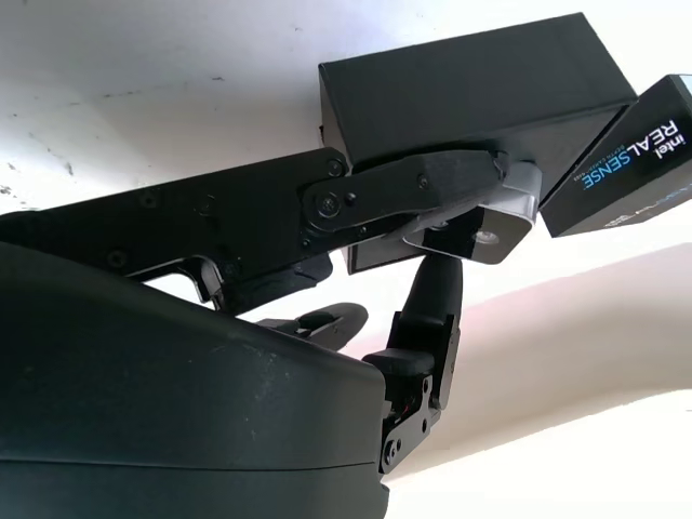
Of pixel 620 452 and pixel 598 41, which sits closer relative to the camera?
pixel 598 41

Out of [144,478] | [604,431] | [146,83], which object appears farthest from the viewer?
[604,431]

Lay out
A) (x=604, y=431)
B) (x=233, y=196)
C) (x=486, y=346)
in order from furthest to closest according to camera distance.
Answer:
1. (x=486, y=346)
2. (x=604, y=431)
3. (x=233, y=196)

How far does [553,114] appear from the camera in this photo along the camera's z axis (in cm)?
12.0

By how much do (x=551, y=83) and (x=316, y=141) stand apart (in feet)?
0.26

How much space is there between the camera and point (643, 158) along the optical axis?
20.1cm

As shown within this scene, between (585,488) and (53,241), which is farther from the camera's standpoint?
(585,488)

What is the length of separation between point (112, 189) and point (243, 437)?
0.402 feet

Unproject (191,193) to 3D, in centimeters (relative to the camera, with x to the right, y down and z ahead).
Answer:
(-3.0, -1.2, 7.8)

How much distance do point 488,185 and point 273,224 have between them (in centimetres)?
6.3

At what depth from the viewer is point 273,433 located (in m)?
0.07

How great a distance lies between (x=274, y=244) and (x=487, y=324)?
104.6cm

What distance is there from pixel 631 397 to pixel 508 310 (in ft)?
1.15

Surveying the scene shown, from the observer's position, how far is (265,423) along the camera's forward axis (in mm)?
66

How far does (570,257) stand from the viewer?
62.1 centimetres

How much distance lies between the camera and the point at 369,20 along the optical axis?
11.3 centimetres

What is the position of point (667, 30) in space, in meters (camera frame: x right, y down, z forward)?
(0.117, -0.086, 0.159)

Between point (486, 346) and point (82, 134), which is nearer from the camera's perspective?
point (82, 134)

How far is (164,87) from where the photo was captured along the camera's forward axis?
0.374 feet

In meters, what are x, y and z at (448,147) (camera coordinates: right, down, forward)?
(0.026, -0.031, 0.118)

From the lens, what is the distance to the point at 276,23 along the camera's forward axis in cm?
10.6

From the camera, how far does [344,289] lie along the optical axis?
38.9 centimetres

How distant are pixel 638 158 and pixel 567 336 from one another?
0.99 m
